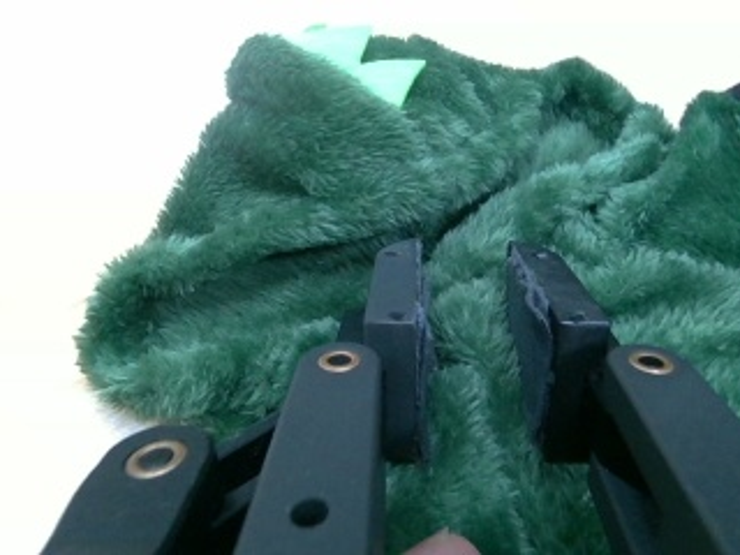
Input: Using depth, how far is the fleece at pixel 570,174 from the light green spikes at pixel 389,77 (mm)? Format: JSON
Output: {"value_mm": 45}
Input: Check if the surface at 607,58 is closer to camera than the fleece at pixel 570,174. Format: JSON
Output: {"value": false}
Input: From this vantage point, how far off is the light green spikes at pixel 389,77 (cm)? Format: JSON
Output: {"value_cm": 11}
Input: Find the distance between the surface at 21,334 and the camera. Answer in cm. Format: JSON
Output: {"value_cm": 11}
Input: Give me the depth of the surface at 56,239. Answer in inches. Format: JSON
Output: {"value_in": 5}
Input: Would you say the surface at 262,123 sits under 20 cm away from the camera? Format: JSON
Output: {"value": true}
